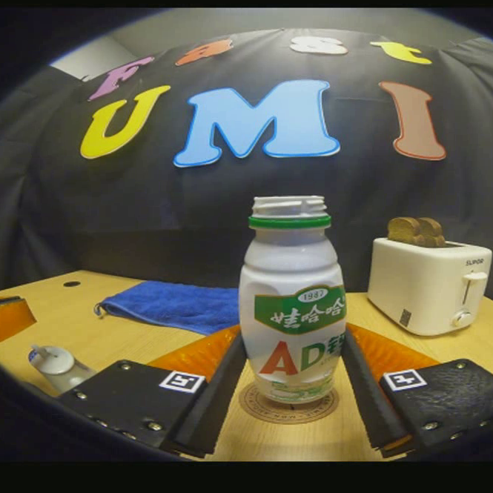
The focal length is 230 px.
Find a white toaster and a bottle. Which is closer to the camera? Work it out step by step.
White toaster: at (429, 285), depth ≈ 24.1 cm
Bottle: at (292, 302), depth ≈ 9.9 cm
Compare the depths: 9.9 < 24.1
Closer to the camera: bottle
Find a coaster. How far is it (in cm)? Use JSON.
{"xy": [288, 407], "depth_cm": 14.5}
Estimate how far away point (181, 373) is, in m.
0.072
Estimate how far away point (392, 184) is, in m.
0.396
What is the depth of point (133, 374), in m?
0.062
